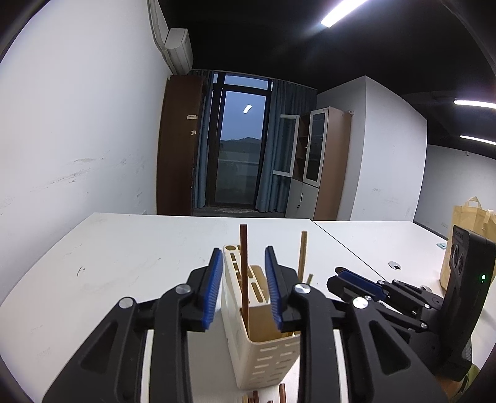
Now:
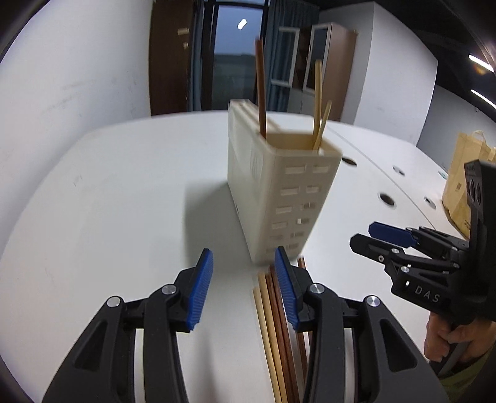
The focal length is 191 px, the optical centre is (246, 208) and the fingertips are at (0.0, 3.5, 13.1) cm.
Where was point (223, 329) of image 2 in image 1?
out of view
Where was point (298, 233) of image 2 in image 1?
[276, 374]
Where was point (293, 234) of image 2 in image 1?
[272, 375]
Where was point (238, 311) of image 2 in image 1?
out of view
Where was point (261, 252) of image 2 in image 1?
[244, 384]
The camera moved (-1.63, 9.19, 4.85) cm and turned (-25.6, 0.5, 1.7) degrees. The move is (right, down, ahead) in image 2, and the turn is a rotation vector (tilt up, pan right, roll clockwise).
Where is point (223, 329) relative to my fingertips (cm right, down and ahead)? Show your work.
Same point in image 1: out of view, so can't triangulate
Depth by eye ~ 17.5 cm
Right of the camera ~ -2.4 cm
Down from the camera ~ 13.0 cm
From the fingertips = (right, down, depth) - fingertips = (-2.4, 13.0, 17.5) - (0.0, 3.5, 13.1) = (-2.4, 9.5, 4.4) cm
Would closing now pinch that exact spot? no
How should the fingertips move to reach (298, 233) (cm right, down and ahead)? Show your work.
Same point in image 1: (276, 374)
Lens distortion: too large to triangulate
Depth by eye ~ 20.7 cm
Right of the camera ~ 5.9 cm
Down from the camera ~ 2.8 cm
From the fingertips = (right, down, depth) - fingertips = (5.9, 2.8, 20.7) - (0.0, 3.5, 13.1) = (5.9, -0.7, 7.6) cm
Would closing now pinch that exact spot? no
